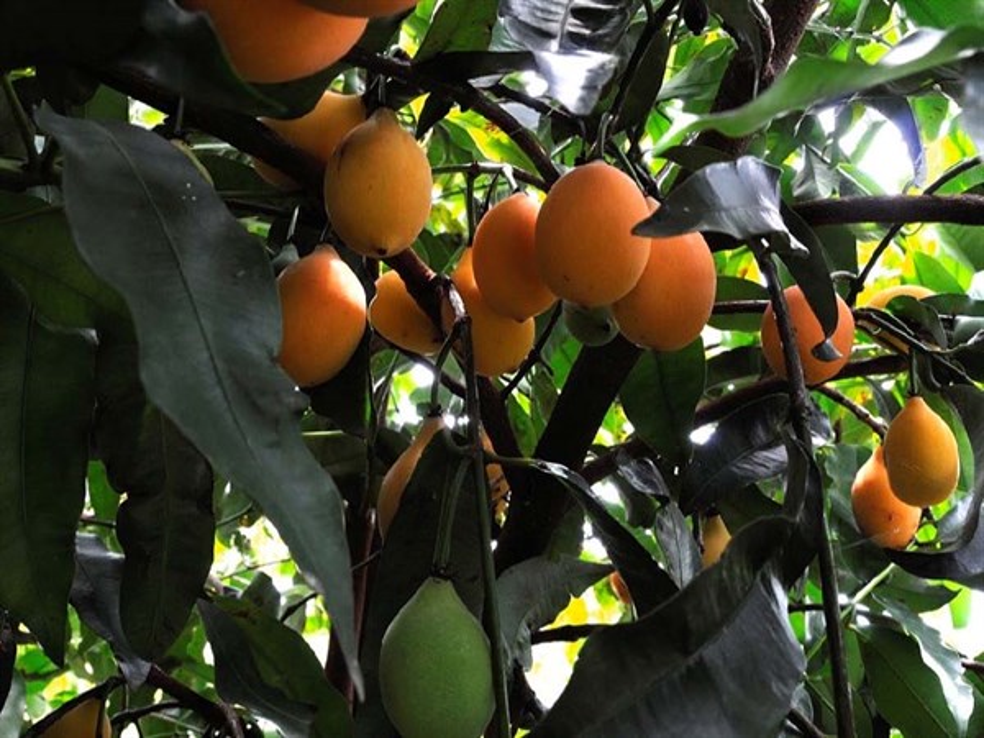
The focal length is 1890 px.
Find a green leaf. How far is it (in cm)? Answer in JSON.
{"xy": [207, 332], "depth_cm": 57.4}
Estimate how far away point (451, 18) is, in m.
0.79
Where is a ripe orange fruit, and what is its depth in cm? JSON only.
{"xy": [378, 187], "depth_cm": 77.9}
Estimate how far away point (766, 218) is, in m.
0.67
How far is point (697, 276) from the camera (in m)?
0.77
